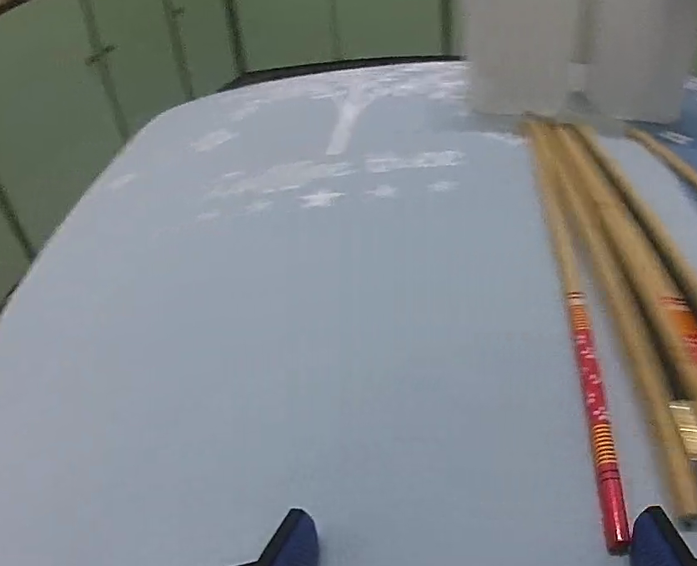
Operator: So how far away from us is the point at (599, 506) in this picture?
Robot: 108 mm
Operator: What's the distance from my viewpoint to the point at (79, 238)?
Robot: 271 mm
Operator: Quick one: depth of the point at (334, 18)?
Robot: 1988 mm
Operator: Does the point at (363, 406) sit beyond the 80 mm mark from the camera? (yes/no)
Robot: Yes
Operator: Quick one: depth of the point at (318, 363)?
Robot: 163 mm
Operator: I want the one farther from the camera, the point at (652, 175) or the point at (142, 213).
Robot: The point at (142, 213)
